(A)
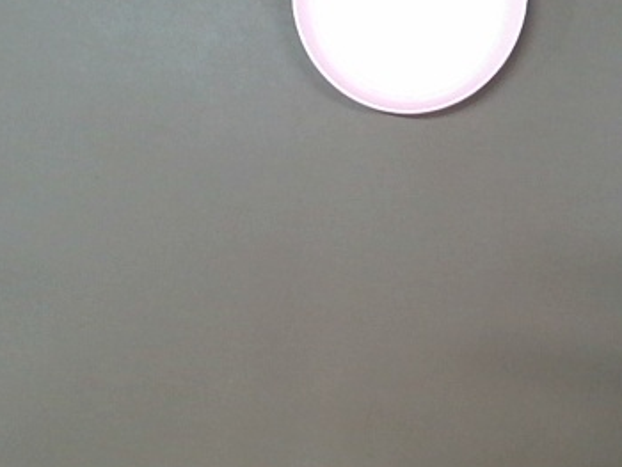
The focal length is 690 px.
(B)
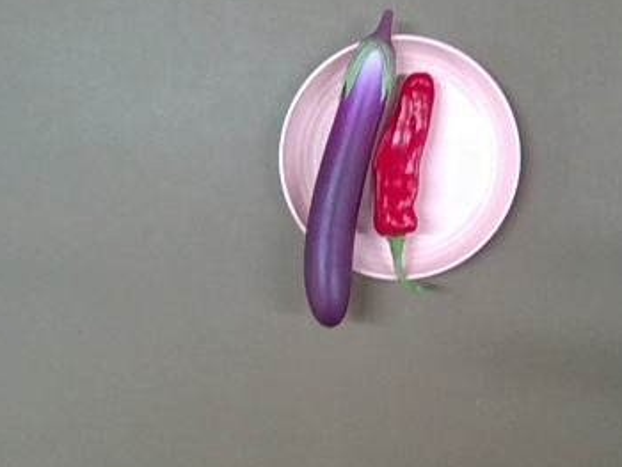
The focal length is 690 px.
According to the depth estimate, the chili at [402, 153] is 54.4 cm from the camera.
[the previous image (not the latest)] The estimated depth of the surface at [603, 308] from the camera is 61.3 cm.
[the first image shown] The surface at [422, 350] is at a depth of 65.1 cm.
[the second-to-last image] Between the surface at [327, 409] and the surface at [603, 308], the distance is 28.4 cm.
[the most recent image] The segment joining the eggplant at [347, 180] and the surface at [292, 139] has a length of 7.5 cm.
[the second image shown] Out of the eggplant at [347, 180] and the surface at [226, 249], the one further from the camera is the surface at [226, 249].
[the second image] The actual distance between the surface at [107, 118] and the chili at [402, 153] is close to 26.8 cm.
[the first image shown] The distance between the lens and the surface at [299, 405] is 68.3 cm.
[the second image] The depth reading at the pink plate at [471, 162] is 57.1 cm.
